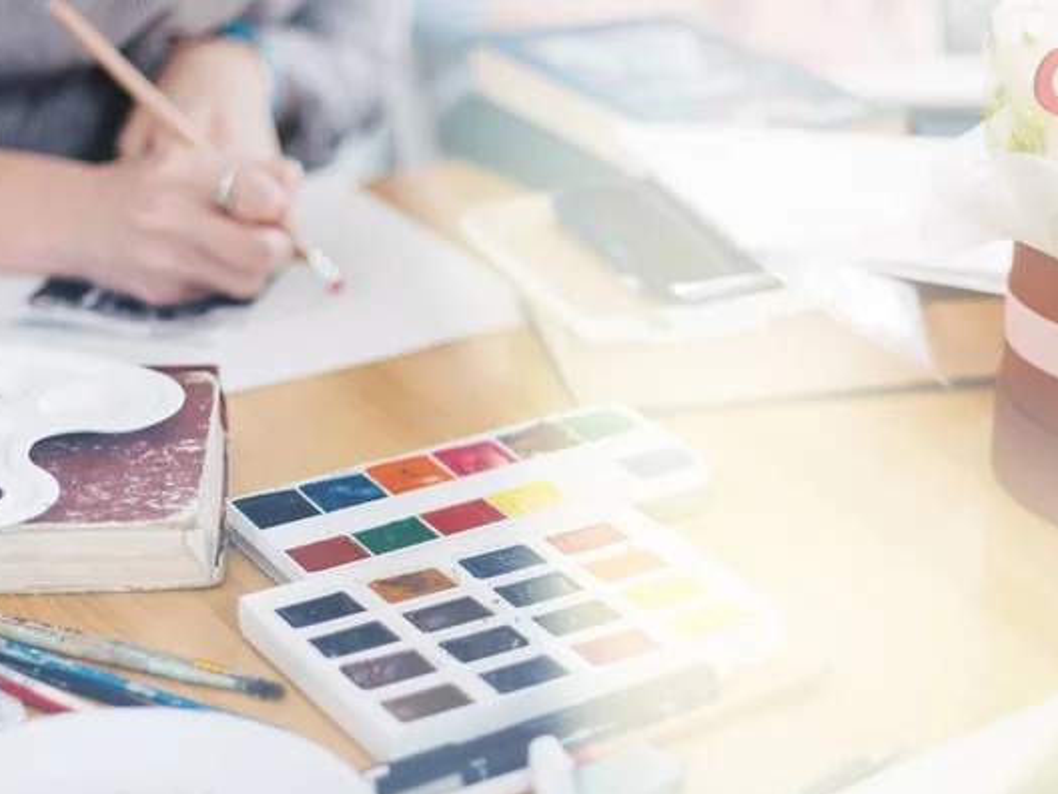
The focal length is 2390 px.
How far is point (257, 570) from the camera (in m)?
0.954
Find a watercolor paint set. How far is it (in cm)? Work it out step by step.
Pixel: (503, 626)
Edges: (267, 654), (764, 602)
Size in pixels = √((764 − 267)² + (654 − 602)²) = 500 px
Real size ≈ 18.7 cm
Distance from the camera = focal length × real size / size in pixels = 2390 × 18.7 / 500 = 89.4 cm
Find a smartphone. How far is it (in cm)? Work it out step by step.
Pixel: (658, 243)
Edges: (556, 195), (778, 285)
Size in pixels = √((778 − 556)² + (285 − 195)²) = 240 px
Real size ≈ 11.6 cm
Distance from the camera = focal length × real size / size in pixels = 2390 × 11.6 / 240 = 115.5 cm
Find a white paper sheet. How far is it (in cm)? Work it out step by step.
Pixel: (828, 199)
Edges: (624, 135), (1008, 251)
Size in pixels = √((1008 − 624)² + (251 − 135)²) = 401 px
Real size ≈ 19.4 cm
Distance from the camera = focal length × real size / size in pixels = 2390 × 19.4 / 401 = 115.6 cm
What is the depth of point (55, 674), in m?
0.883
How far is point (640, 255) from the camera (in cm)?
114.2
